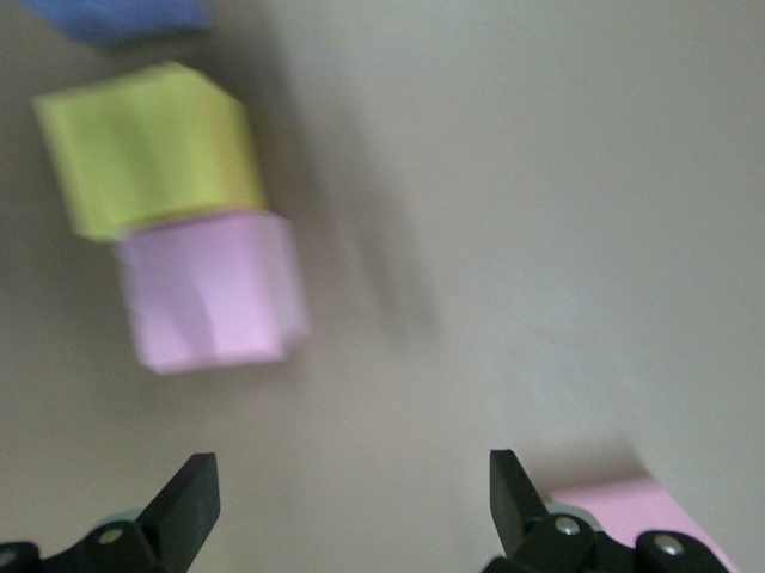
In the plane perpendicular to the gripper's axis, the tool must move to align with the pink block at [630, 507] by 0.146 meters to the right and 0.070 meters down.
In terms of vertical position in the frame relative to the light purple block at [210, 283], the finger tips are further down.
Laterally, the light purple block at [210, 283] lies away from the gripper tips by 0.065 meters to the left.
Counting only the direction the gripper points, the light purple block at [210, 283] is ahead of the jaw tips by 0.045 meters.
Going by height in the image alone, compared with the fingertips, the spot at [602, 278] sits higher.
